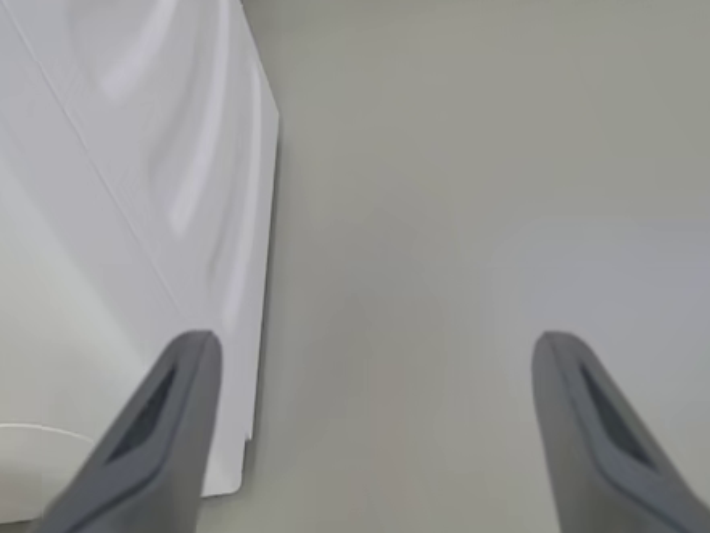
distance camera the spot at pixel [82, 266]
A. 62.5 cm B. 33.7 cm
Answer: B.
What's the additional depth of the spot at pixel [343, 49] compared with the spot at pixel [295, 218]?
A. 15.2 cm B. 81.0 cm C. 26.5 cm D. 46.4 cm
Answer: A.
Is the spot at pixel [351, 380] in front of the spot at pixel [367, 160], as seen from the camera?
A. No B. Yes
Answer: B.
Let me know the depth of the spot at pixel [538, 194].
A. 27.7 cm B. 129.4 cm C. 59.9 cm
Answer: C.
Tell me if the spot at pixel [276, 223] is nearer to the camera than 50 cm.
A. No B. Yes
Answer: A.
